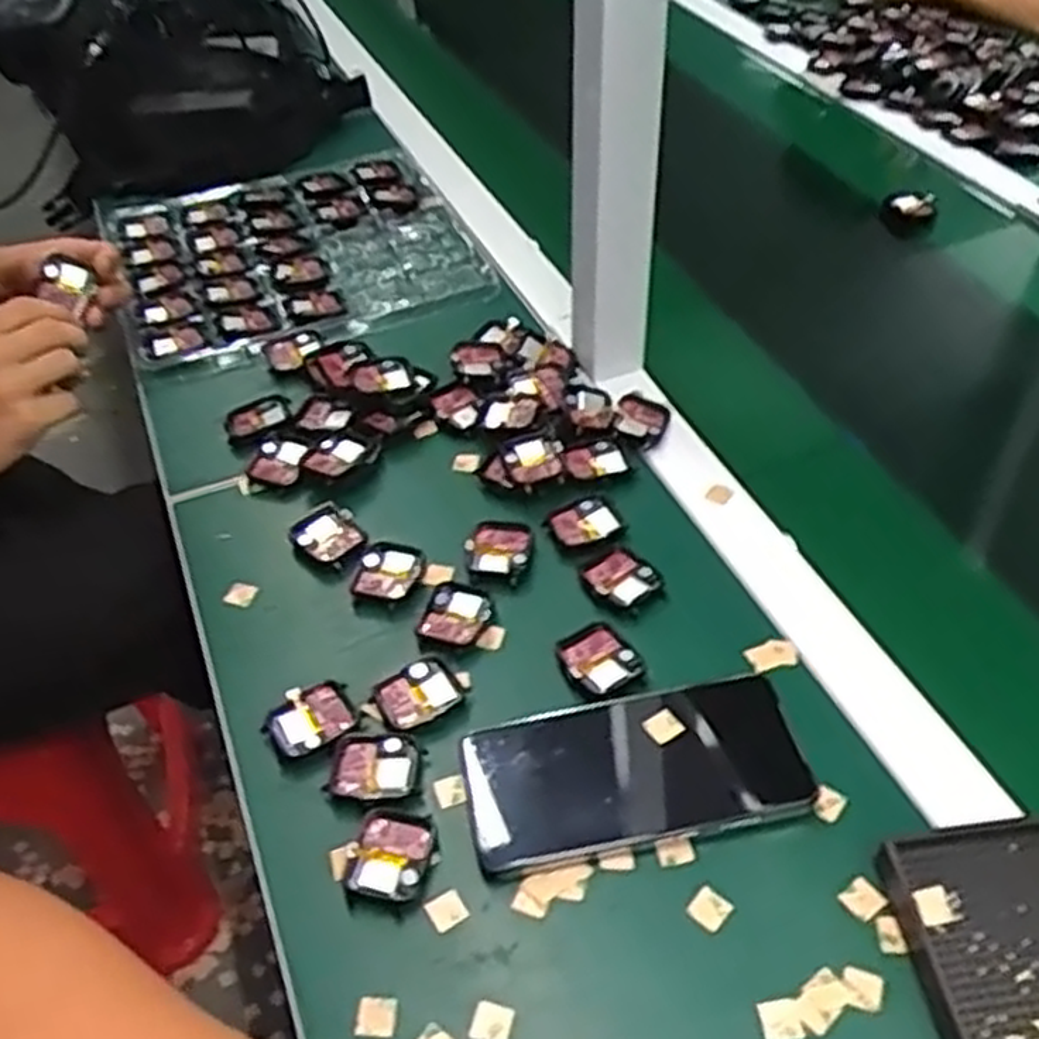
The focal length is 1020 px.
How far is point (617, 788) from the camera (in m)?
0.49
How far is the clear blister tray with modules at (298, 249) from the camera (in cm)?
86.9
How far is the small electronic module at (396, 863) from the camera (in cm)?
47.4
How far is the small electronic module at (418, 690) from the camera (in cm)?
53.6
